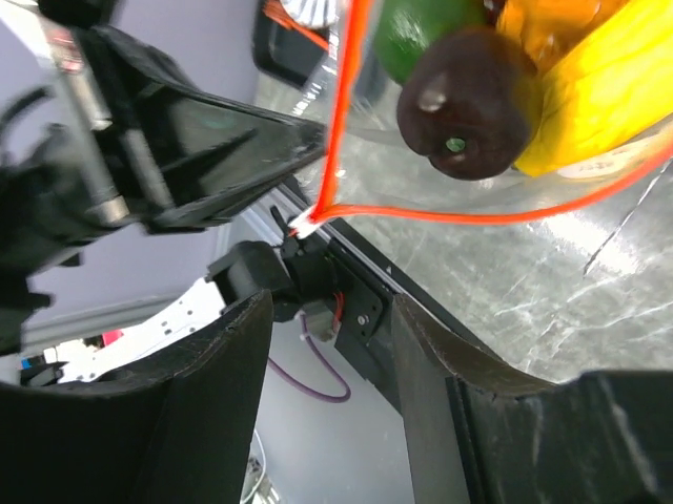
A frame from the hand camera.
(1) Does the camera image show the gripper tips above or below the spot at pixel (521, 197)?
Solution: below
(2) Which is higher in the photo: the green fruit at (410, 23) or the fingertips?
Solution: the green fruit at (410, 23)
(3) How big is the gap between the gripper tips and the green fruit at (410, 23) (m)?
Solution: 0.155m
